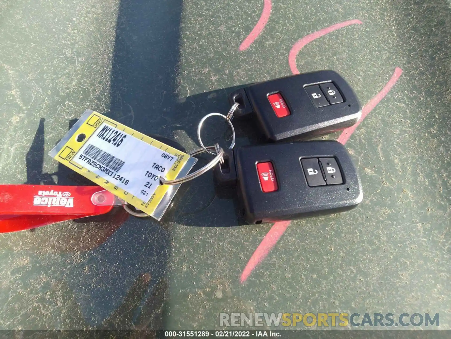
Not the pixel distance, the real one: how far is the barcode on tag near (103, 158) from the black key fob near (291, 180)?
roughly 10.3 cm

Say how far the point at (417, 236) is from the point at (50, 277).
roughly 19.6 cm

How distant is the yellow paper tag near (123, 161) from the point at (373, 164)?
roughly 14.3 cm

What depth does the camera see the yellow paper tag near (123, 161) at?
roughly 20.1 cm

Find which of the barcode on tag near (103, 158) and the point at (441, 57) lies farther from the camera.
the point at (441, 57)

